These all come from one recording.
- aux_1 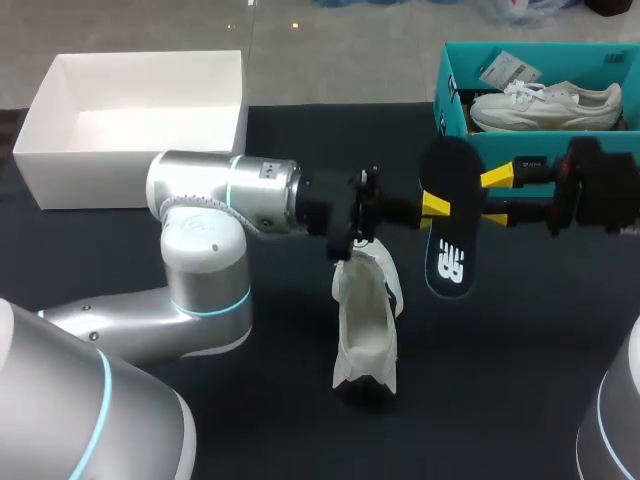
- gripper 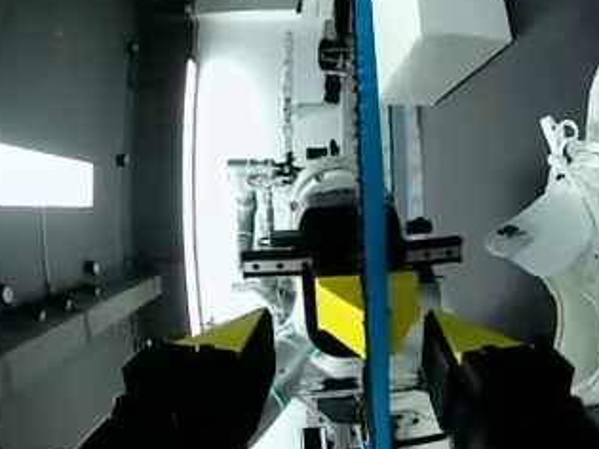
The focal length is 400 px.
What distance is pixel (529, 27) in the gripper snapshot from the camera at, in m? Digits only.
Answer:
0.41
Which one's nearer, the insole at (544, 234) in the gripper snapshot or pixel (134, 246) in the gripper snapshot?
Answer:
insole at (544, 234) in the gripper snapshot
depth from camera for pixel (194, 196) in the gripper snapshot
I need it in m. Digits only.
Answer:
4.82
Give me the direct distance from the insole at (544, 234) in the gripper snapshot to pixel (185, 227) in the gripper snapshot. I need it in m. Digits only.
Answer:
4.84
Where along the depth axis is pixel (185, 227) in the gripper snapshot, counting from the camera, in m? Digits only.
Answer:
4.82
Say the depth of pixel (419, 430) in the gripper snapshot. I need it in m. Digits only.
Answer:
3.55
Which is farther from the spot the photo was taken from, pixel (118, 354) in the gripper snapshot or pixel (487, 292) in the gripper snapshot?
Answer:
pixel (118, 354) in the gripper snapshot
